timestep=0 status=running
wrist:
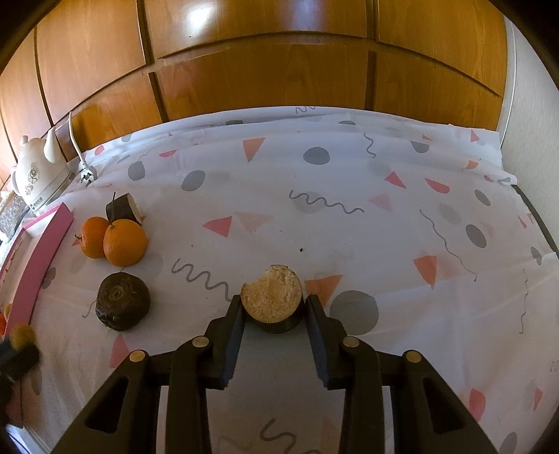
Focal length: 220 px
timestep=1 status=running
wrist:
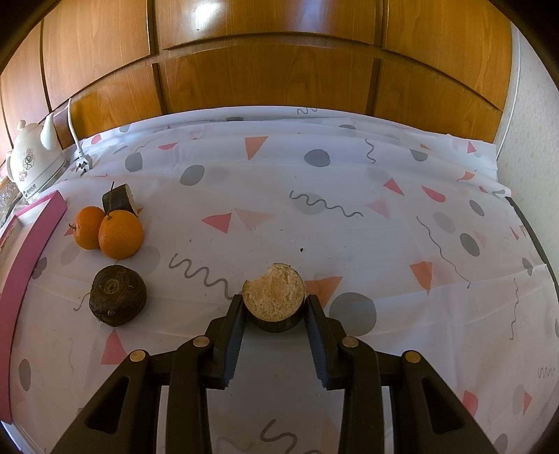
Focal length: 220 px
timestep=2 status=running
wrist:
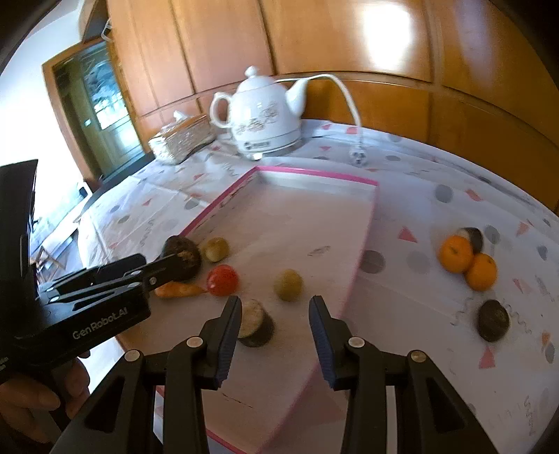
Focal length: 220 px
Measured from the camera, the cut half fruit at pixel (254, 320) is 14.8 cm away.
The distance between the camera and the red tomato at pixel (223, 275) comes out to 18.6 cm.
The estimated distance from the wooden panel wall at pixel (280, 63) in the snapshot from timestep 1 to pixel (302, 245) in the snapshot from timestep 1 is 31.5 cm.
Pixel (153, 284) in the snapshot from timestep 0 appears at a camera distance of 13.7 cm.
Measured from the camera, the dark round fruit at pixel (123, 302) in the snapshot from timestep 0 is 10.5 cm away.
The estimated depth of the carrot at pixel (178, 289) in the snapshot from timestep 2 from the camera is 19.4 cm.
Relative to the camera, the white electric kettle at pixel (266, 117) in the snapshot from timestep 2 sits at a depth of 35.1 cm.
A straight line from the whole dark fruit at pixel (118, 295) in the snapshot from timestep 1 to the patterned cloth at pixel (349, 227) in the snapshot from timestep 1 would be 17.2 cm long.
